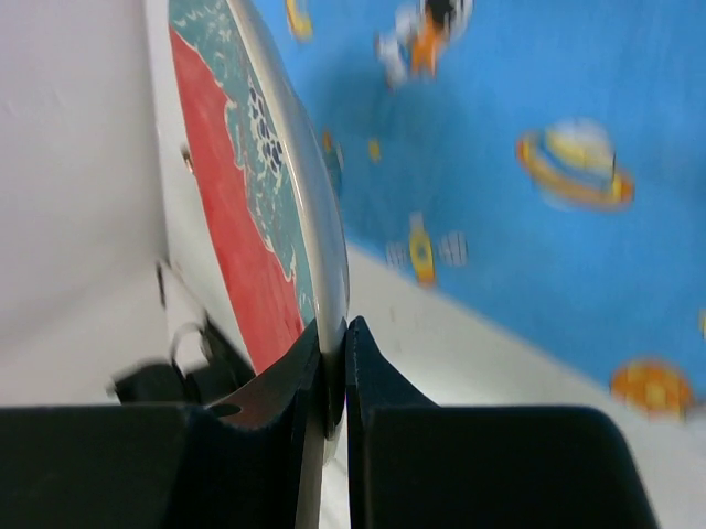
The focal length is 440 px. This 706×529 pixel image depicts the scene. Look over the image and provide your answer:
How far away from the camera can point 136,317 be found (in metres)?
0.813

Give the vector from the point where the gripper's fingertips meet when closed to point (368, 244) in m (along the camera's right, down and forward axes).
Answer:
(0.016, -0.037, 0.181)

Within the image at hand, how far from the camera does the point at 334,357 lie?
0.103 metres

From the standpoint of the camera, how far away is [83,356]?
0.780 m

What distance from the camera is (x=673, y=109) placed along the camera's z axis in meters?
0.166

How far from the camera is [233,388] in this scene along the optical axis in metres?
0.598

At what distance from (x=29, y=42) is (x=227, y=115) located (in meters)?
0.564

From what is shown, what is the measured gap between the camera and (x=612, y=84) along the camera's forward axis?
180 mm

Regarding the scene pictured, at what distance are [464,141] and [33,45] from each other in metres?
0.611

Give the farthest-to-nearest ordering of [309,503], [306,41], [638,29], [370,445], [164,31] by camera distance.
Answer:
[164,31]
[306,41]
[638,29]
[309,503]
[370,445]

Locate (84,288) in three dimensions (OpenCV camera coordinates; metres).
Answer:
(-0.457, 0.035, 0.730)

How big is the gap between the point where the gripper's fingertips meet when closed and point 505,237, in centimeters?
12.9

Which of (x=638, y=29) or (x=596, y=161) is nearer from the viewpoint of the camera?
(x=638, y=29)

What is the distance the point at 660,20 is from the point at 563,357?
0.507 ft

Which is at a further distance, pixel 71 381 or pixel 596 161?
pixel 71 381

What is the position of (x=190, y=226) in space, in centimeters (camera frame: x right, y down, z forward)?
(-24.4, -6.1, 64.5)

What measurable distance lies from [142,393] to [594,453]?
0.585m

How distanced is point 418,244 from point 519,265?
0.073 meters

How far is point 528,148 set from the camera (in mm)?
215

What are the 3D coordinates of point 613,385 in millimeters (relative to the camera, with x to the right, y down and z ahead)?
(126, 57, 210)

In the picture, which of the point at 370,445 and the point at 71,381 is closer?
the point at 370,445

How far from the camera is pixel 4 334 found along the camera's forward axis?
2.243 feet

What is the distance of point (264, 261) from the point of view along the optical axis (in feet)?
0.651

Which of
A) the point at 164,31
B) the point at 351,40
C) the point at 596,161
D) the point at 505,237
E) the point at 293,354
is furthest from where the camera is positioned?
the point at 164,31

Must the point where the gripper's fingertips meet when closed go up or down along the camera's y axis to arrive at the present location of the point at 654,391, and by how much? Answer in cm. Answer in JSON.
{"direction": "down", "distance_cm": 3.7}

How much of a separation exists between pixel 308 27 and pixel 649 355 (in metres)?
0.307

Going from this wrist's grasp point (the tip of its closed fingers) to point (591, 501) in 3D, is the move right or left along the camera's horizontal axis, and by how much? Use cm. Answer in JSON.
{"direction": "right", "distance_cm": 2.1}
